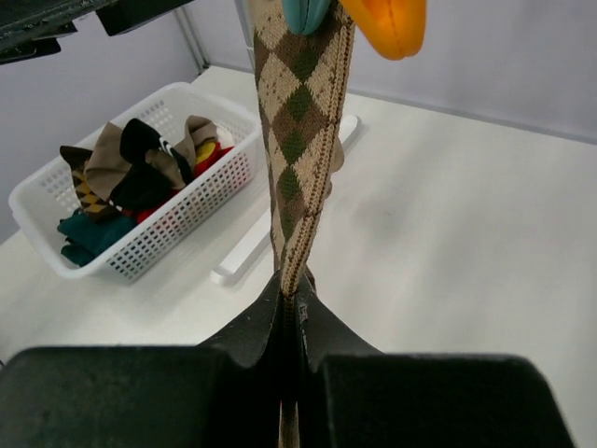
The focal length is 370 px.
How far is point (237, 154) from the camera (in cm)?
52.0
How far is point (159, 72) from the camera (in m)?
0.869
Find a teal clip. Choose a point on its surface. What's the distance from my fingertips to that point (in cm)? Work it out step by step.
Where the fingertips would meet: pixel (289, 276), depth ≈ 14.9 cm
Teal clip: pixel (303, 14), depth ≈ 10.2 cm
Ahead = object depth - fingertip depth = 10.2 - 14.9 = -4.7 cm
Right of the fingertips ≈ 0.5 cm
Down from the fingertips ≈ -8.0 cm
Total distance = sqrt(ahead^2 + right^2 + down^2) = sqrt((-4.7)^2 + 0.5^2 + (-8.0)^2) = 9.3 cm
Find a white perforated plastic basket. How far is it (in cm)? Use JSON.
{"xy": [44, 200], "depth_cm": 58.5}
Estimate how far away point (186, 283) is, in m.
0.523
